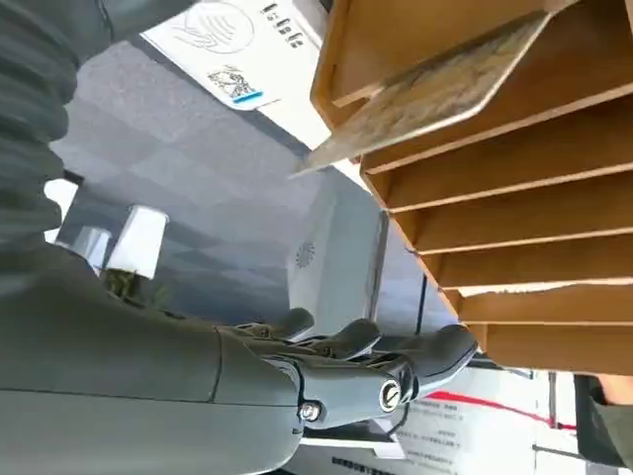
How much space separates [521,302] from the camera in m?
0.202

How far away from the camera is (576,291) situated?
186 mm

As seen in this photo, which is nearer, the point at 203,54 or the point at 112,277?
the point at 203,54

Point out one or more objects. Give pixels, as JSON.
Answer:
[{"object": "card", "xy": [431, 94]}]

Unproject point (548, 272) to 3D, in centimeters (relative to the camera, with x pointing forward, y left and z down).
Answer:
(17.3, -9.8, 1.5)

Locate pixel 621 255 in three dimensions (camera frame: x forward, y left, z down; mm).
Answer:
(155, -117, 7)

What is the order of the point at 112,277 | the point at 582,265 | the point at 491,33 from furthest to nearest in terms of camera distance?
the point at 112,277 → the point at 582,265 → the point at 491,33

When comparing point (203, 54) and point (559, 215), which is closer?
point (559, 215)

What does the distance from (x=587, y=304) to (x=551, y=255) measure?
30 mm

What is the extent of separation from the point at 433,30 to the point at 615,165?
2.78 inches

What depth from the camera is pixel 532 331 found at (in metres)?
0.218

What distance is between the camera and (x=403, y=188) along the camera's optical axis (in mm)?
182

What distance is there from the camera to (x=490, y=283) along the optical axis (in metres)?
0.190

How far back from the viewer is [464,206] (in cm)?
18.7

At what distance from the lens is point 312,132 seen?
30.1 centimetres

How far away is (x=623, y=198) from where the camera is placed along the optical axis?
14.0 cm

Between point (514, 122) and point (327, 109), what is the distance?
2.62 inches
